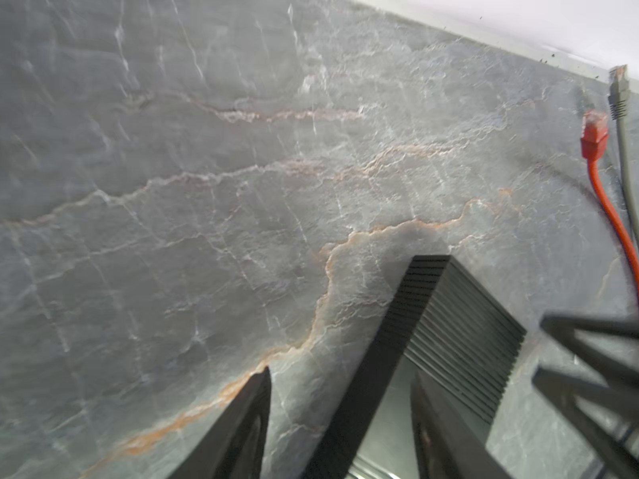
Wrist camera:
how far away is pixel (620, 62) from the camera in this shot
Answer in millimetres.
255

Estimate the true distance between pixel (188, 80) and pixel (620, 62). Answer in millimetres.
403

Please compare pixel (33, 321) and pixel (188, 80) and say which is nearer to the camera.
pixel (33, 321)

